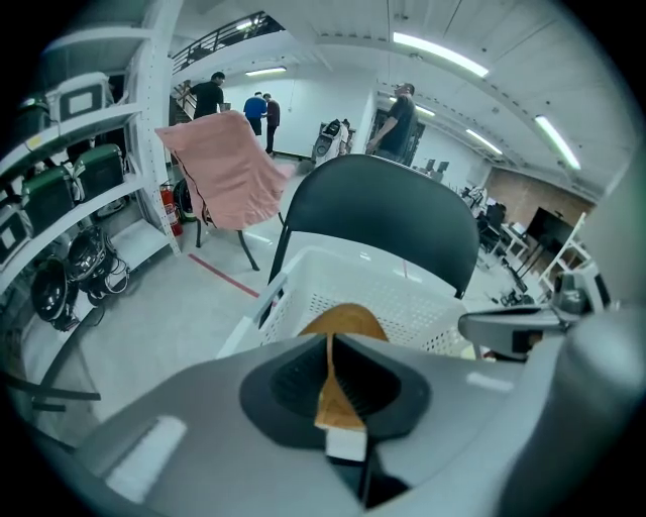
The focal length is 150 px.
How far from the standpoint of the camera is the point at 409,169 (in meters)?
0.26

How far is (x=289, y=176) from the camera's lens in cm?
93.3

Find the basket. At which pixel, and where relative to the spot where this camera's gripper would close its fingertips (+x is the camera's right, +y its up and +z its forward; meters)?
(414, 293), offset (0.157, -0.013, 0.156)

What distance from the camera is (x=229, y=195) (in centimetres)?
65.4

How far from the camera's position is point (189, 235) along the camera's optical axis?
1040mm

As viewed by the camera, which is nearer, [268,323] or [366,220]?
[268,323]

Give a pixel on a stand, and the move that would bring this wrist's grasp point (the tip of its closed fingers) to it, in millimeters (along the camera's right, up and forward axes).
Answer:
(222,167), offset (-466, 451, 413)

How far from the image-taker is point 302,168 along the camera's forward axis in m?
3.23

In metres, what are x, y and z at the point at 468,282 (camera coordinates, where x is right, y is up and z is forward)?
(0.322, -0.054, 0.273)

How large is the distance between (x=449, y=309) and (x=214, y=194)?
1.01 meters

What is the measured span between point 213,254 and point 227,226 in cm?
37.8

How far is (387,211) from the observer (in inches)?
11.21

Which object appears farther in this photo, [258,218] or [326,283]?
[258,218]

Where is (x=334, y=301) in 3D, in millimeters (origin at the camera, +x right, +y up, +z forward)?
(15, -97, 335)

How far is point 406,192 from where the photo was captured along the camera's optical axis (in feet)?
0.89

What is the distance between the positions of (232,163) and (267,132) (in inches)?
140.85

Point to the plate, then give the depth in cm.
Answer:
(343,321), 32.4 cm

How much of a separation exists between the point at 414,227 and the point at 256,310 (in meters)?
0.31

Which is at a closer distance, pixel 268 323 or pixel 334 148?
pixel 268 323

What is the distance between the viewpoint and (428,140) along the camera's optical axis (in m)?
3.60
